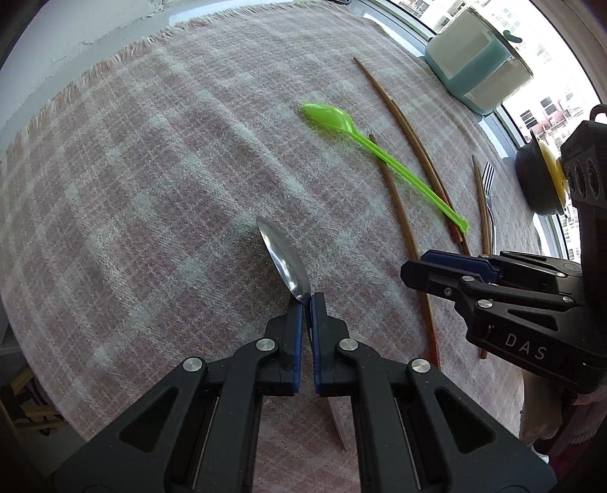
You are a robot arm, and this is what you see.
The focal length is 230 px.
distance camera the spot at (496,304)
Its depth is about 0.074 metres.

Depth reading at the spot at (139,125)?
The depth is 0.119 metres.

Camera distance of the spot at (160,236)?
The depth is 0.113 metres.

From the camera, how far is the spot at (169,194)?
It's roughly 0.118 metres from the lens.

